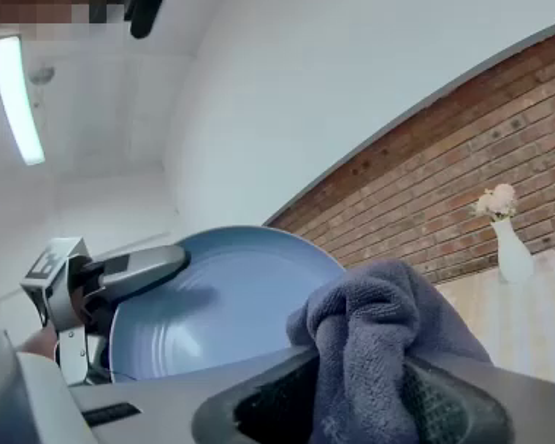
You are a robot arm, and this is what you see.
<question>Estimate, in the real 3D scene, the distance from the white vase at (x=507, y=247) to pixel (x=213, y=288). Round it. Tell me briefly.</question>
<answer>Estimated: 74 cm.</answer>
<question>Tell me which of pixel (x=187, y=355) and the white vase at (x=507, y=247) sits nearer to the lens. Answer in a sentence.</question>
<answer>It's pixel (x=187, y=355).</answer>
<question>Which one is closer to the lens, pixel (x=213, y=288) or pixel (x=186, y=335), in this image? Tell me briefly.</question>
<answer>pixel (x=186, y=335)</answer>
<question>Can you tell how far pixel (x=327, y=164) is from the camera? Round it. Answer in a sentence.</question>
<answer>The depth is 110 cm.</answer>
